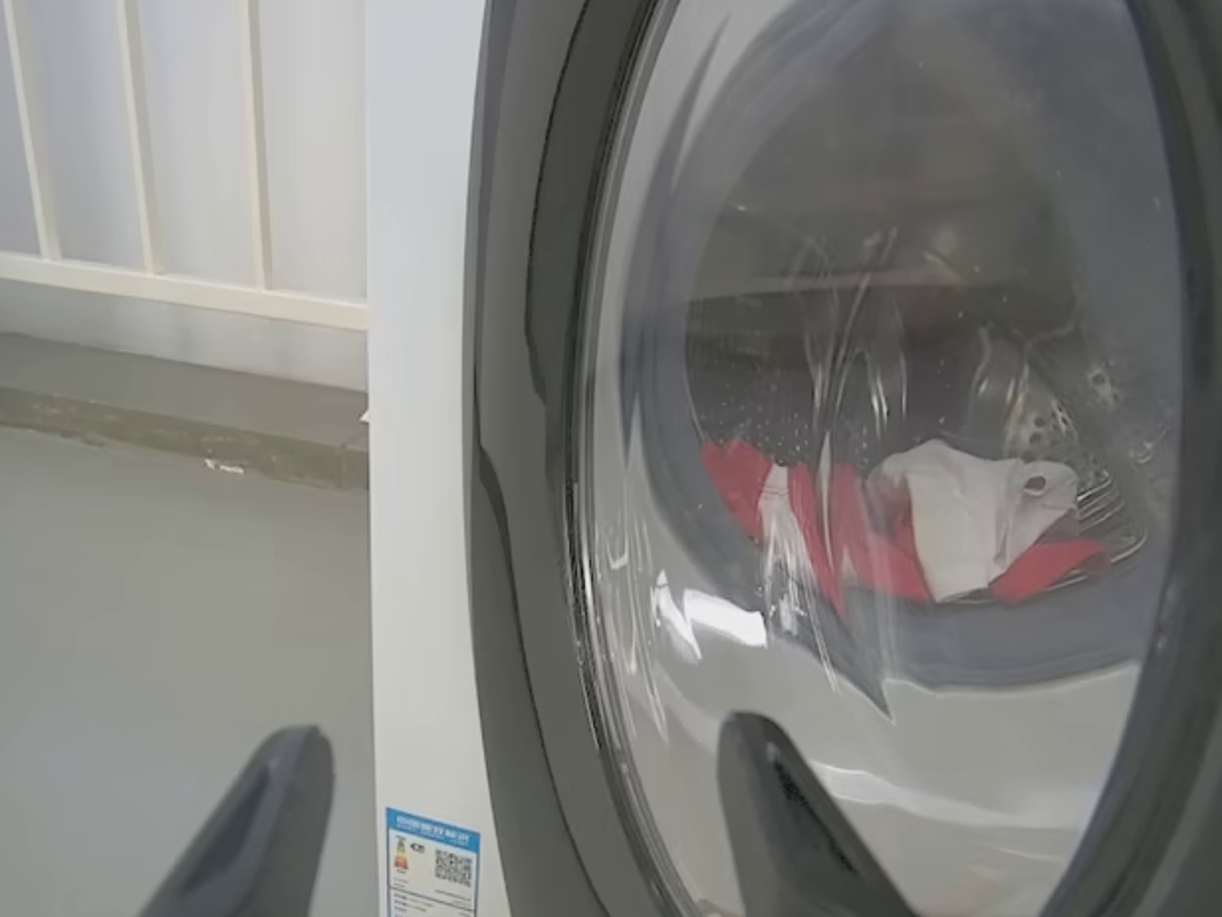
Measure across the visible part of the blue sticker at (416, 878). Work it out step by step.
Physical span: about 6.6 cm
Endpoints: (382, 878), (478, 880)
Span in pixels = sqrt((478 - 382)^2 + (880 - 878)^2) = 96 px
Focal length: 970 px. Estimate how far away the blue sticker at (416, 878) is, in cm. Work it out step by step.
Distance = focal length * physical span / span in pixels = 970 * 6.6 / 96 = 66.7 cm
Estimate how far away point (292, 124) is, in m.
1.069
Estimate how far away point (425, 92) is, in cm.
40.5
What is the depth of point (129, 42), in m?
1.059
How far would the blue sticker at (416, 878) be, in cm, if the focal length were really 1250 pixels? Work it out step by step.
Distance = focal length * physical span / span in pixels = 1250 * 6.6 / 96 = 85.9 cm
